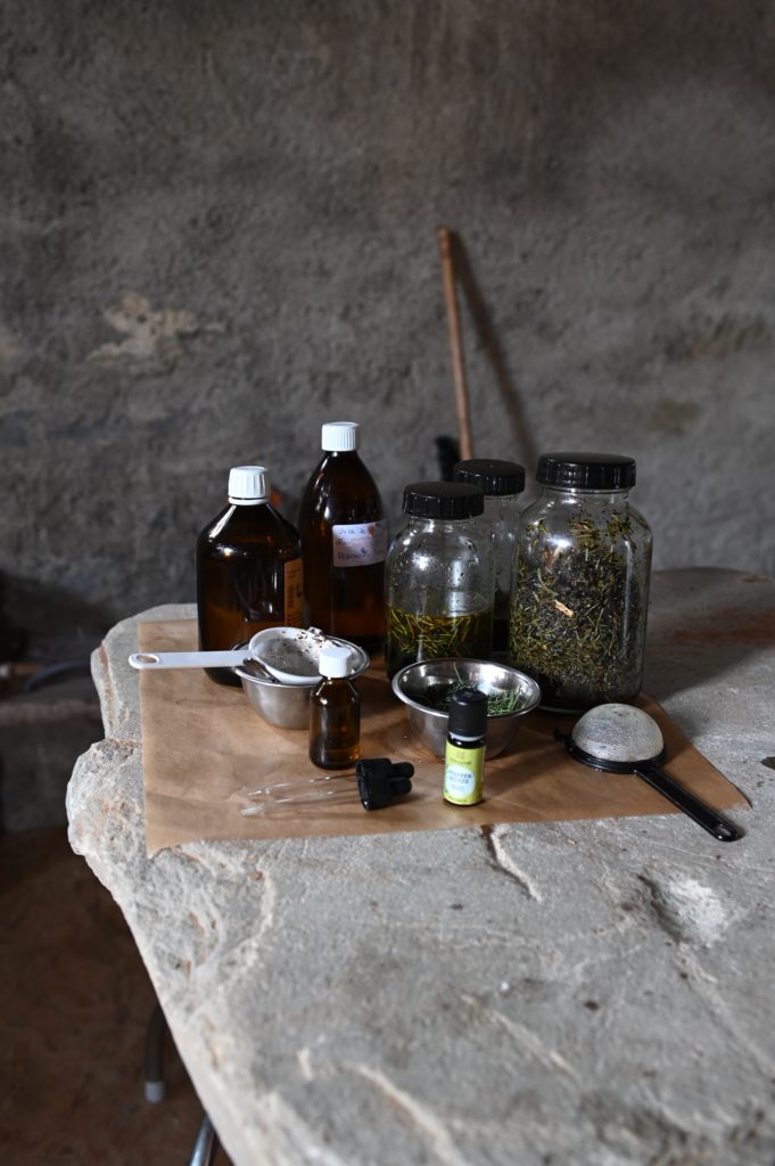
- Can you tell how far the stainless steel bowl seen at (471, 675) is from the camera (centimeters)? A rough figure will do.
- Roughly 98 centimeters from the viewpoint.
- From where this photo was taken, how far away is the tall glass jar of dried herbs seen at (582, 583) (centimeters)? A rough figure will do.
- Roughly 98 centimeters from the viewpoint.
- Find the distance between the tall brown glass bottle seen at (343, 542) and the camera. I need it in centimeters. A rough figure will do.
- The depth is 107 centimeters.
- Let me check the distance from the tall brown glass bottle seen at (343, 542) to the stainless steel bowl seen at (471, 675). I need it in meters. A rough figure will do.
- They're about 0.15 meters apart.
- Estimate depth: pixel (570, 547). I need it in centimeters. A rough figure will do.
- Looks like 98 centimeters.
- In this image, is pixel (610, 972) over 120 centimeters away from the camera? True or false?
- false
